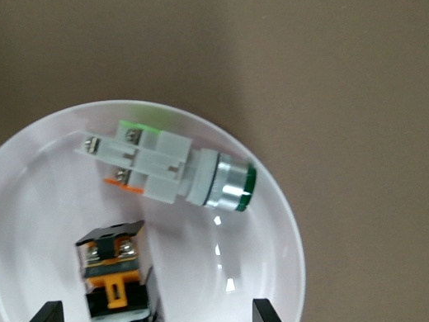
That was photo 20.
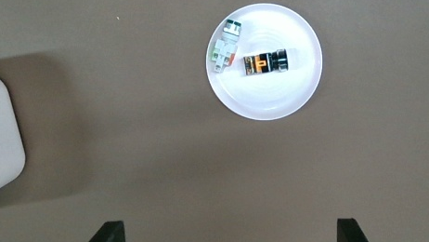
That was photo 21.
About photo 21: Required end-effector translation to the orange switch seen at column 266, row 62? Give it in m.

I'd say 0.033 meters to the right, 0.064 meters up and 0.400 meters forward.

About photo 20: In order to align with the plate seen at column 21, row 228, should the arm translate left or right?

Left, judging by the image.

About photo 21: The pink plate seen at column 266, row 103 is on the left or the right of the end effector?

Hmm, right.

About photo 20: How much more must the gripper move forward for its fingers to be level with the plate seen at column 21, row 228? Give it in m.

Looks like 0.020 meters.

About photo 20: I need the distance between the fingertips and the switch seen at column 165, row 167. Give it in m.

approx 0.073 meters

